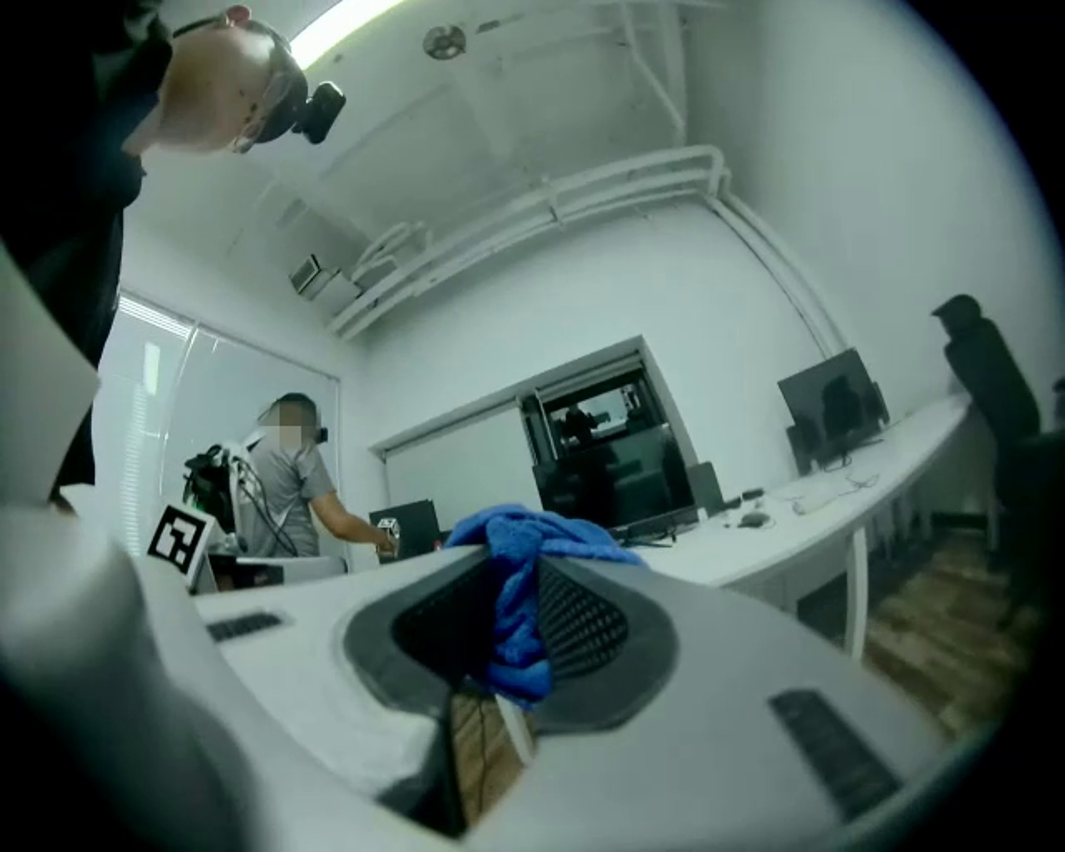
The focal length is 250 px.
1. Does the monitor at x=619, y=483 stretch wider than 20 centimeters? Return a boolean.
True
